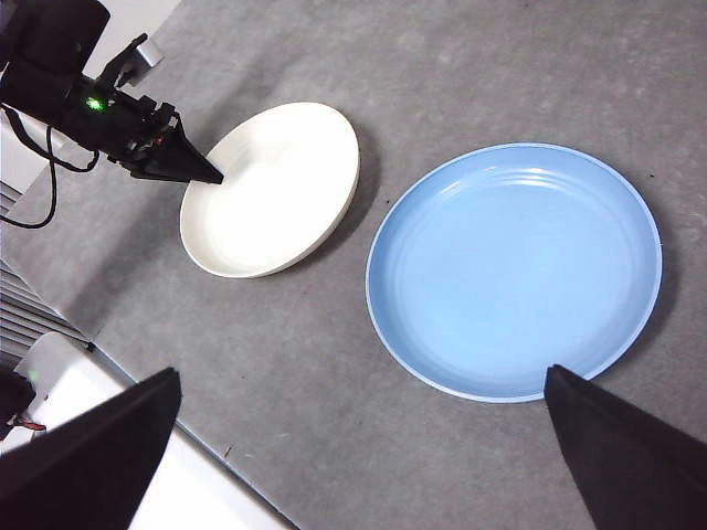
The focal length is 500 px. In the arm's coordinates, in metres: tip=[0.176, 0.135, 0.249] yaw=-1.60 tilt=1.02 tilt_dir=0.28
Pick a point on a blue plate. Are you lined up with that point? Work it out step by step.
Blue plate: pixel (514, 264)
Where the gripper would land if lowered straight down: (530, 503)
Error right in the image ≈ 0.017 m (as if seen from straight overhead; perspective puts the point's pixel left of the landing spot)
Error up in the image ≈ 0.156 m
Image right, in the arm's axes = (cos(yaw), sin(yaw)) = (cos(-1.60), sin(-1.60)) = (-0.029, -1.000)
Image up, in the arm's axes = (-sin(yaw), cos(yaw)) = (1.000, -0.029)
Move = error right × image right + error up × image up = 0.017 × (-0.029, -1.000) + 0.156 × (1.000, -0.029) = (0.156, -0.022) m
Target = tip + move = (0.176, 0.135) + (0.156, -0.022) = (0.332, 0.113) m
Distance to move = √(0.156² + (-0.022)²) = 0.158 m
Lined up (within 0.02 m)? 0.158 ≥ 0.02, so no
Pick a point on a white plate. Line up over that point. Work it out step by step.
White plate: pixel (288, 162)
Where the gripper would land if lowered straight down: (530, 503)
Error right in the image ≈ -0.180 m
Error up in the image ≈ 0.320 m
Image right, in the arm's axes = (cos(yaw), sin(yaw)) = (cos(-1.60), sin(-1.60)) = (-0.029, -1.000)
Image up, in the arm's axes = (-sin(yaw), cos(yaw)) = (1.000, -0.029)
Move = error right × image right + error up × image up = -0.180 × (-0.029, -1.000) + 0.320 × (1.000, -0.029) = (0.325, 0.171) m
Target = tip + move = (0.176, 0.135) + (0.325, 0.171) = (0.501, 0.306) m
Distance to move = √(0.325² + 0.171²) = 0.367 m
Lined up to begin with (within 0.02 m)? 0.367 ≥ 0.02, so no
